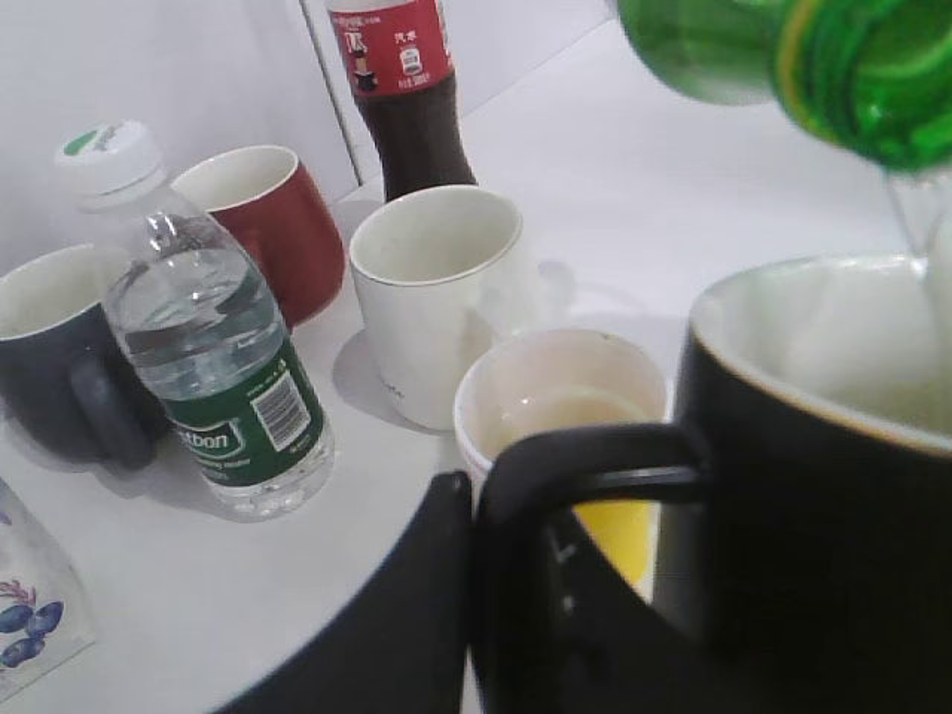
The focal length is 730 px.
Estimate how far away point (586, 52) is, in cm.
71.6
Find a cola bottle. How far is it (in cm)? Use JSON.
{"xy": [409, 89], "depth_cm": 41.1}
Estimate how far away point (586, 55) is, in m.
0.71
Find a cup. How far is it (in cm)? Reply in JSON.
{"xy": [818, 491], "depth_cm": 7.7}
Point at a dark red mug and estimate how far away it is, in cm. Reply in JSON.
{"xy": [261, 223], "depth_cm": 41.5}
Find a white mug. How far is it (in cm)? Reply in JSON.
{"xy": [439, 305], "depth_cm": 31.3}
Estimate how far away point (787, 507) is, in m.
0.08
